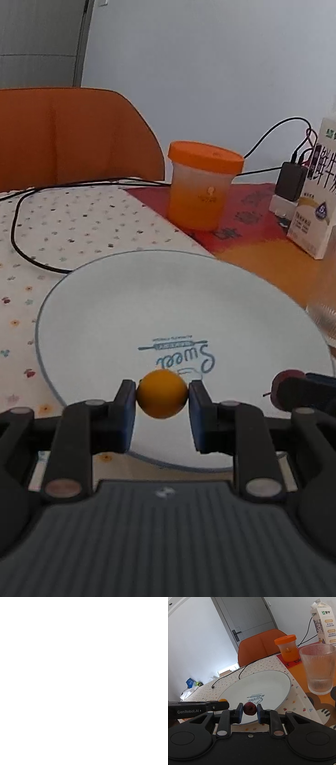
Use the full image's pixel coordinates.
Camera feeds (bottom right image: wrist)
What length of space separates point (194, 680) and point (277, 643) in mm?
2139

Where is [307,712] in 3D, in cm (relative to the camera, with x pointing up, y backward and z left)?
(-6.0, -15.5, -10.7)

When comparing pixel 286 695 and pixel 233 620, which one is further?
pixel 233 620

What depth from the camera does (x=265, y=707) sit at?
0.215 m

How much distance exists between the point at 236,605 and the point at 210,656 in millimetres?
1119

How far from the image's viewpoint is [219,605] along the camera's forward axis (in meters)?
1.300

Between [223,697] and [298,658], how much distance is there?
35.3cm

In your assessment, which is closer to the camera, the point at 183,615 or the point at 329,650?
the point at 329,650

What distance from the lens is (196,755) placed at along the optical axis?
0.031 metres

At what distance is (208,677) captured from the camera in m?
1.945

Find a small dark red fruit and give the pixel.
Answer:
[250,708]

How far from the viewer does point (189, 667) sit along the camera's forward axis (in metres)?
1.819

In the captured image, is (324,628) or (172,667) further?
(172,667)

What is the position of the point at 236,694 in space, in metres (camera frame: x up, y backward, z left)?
(-0.042, -0.302, 0.049)

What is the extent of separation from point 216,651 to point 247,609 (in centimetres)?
99.7

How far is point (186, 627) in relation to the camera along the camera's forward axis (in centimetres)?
143.3

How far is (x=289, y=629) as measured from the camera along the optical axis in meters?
1.145

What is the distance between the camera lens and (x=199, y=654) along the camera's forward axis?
172.3 cm
